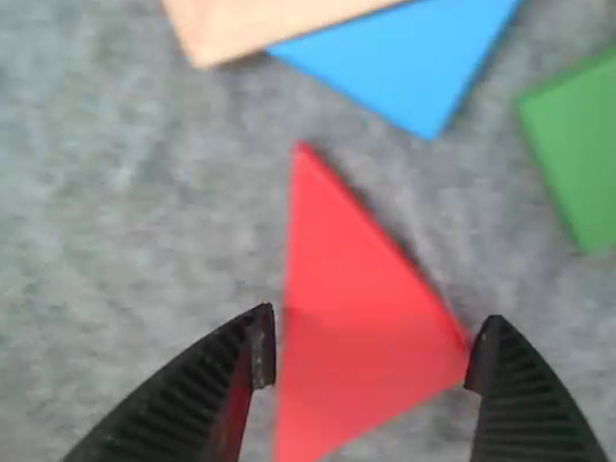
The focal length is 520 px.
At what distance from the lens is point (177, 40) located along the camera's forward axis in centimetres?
10.6

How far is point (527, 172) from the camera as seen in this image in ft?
0.39

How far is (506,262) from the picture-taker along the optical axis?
5.05 inches

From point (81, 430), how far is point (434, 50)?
0.14 meters

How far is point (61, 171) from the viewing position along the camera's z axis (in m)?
0.12

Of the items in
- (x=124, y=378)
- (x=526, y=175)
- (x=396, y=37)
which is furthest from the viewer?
(x=124, y=378)

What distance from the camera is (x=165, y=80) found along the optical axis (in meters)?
0.11

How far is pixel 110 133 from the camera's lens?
4.55 inches

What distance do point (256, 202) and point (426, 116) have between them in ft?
0.14

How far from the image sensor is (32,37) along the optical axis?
10.6cm

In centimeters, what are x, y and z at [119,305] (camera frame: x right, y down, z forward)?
(-5.0, 2.0, 13.7)

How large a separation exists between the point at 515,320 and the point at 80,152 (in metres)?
0.11

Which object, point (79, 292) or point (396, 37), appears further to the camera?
point (79, 292)

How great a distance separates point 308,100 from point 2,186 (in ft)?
0.24

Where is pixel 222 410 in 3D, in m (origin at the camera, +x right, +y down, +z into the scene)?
(-0.015, 0.032, 0.094)

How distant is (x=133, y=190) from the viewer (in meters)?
0.12

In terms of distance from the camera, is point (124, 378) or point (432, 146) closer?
point (432, 146)

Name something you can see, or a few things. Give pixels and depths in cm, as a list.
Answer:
- green square (615, 150): 10.5 cm
